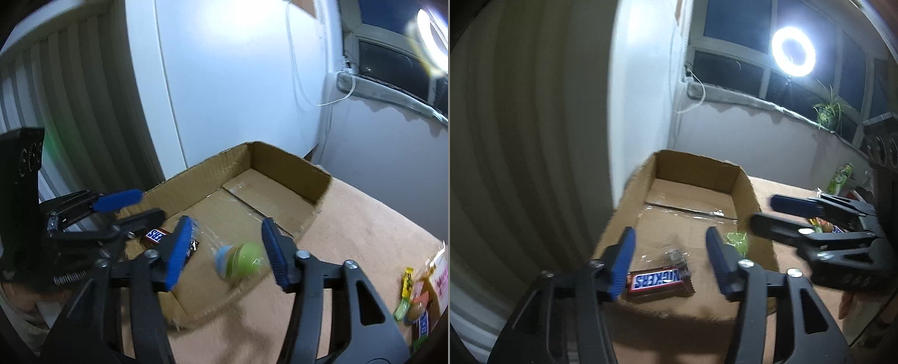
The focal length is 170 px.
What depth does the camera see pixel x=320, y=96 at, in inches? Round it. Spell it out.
Twenty inches.
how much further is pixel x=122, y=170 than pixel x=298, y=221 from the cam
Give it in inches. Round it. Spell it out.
Three inches.
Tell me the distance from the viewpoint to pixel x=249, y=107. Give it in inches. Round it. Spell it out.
Twelve inches.
